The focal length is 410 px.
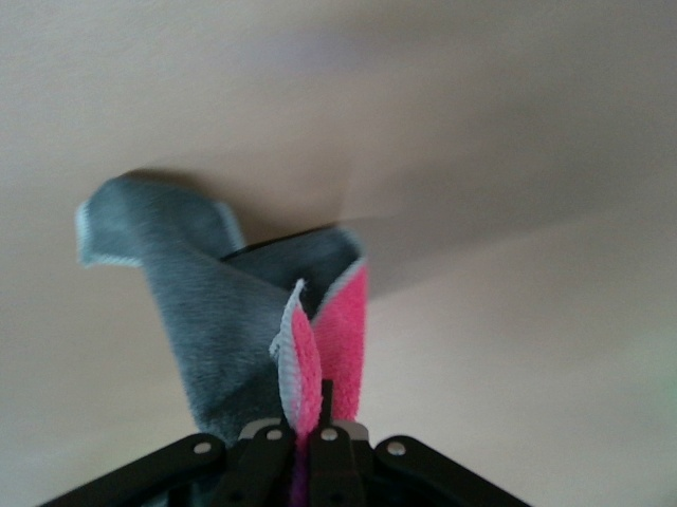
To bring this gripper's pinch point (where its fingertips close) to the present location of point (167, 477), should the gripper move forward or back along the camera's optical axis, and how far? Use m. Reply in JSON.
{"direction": "back", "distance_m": 0.066}

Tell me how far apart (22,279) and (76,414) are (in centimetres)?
14.7

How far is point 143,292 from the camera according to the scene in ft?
0.909

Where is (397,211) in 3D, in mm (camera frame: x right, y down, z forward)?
(34, -27, 251)

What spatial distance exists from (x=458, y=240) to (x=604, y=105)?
108 millimetres

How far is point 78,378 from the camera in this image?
0.322 meters

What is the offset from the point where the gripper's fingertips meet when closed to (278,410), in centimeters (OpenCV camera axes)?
(-1.3, -0.1, -1.0)

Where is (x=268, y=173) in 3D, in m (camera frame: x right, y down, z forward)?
(-0.042, -0.047, 0.234)

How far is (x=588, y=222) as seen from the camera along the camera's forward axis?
261mm

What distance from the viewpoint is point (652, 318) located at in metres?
0.312

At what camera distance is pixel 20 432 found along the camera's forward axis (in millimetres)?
358

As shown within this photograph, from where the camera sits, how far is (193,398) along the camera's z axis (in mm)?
168

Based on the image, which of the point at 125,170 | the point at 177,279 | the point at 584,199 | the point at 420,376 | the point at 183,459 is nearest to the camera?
the point at 183,459

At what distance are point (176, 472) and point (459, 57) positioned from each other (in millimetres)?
210

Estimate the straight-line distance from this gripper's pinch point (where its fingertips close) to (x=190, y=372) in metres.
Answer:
0.055

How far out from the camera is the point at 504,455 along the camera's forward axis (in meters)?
0.412

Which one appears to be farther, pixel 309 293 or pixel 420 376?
pixel 420 376

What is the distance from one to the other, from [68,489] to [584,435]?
52.2 cm

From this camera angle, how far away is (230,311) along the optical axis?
0.186 meters

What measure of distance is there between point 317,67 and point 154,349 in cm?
23.3

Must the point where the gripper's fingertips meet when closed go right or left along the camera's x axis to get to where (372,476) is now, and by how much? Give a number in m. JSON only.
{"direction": "right", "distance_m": 0.019}

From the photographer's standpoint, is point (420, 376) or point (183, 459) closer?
point (183, 459)

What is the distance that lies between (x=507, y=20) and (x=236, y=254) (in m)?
0.193

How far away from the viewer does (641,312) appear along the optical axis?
30.7cm

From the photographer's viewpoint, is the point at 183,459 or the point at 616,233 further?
the point at 616,233

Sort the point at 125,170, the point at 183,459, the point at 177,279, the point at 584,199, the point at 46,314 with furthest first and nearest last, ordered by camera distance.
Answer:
the point at 46,314, the point at 584,199, the point at 125,170, the point at 177,279, the point at 183,459

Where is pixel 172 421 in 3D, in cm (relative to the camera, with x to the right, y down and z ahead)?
(-14.8, 14.7, 35.7)
